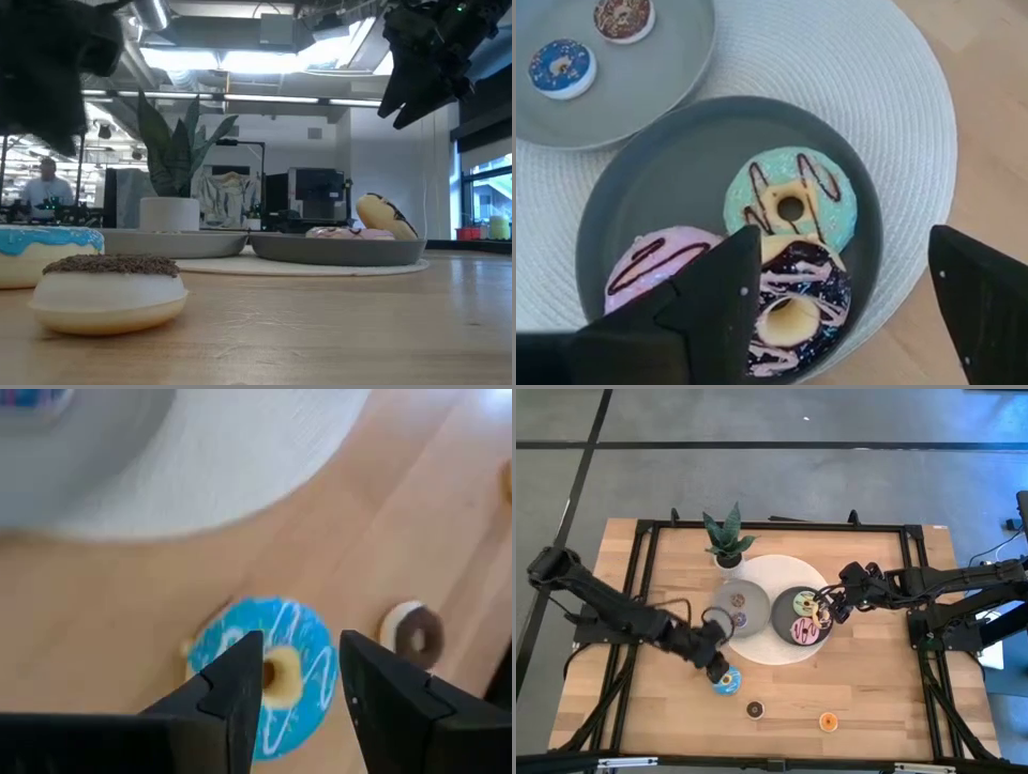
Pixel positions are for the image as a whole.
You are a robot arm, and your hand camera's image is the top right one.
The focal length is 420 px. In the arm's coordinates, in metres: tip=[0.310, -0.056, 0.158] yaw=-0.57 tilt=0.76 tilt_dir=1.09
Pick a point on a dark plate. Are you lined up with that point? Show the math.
Dark plate: at (656, 197)
Spot straight below the gripper: (855, 305)
Error right in the image ≈ -0.136 m
Error up in the image ≈ 0.075 m
Image right, in the arm's axes = (cos(yaw), sin(yaw)) = (cos(-0.57), sin(-0.57)) = (0.842, -0.540)
Image up, in the arm's axes = (-sin(yaw), cos(yaw)) = (0.540, 0.842)
Move = error right × image right + error up × image up = -0.136 × (0.842, -0.540) + 0.075 × (0.540, 0.842) = (-0.074, 0.137) m
Goal = tip + move = (0.310, -0.056) + (-0.074, 0.137) = (0.236, 0.081) m
Length of the move = √((-0.074)² + 0.137²) = 0.156 m
Lined up (within 0.02 m)? 0.156 ≥ 0.02, so no
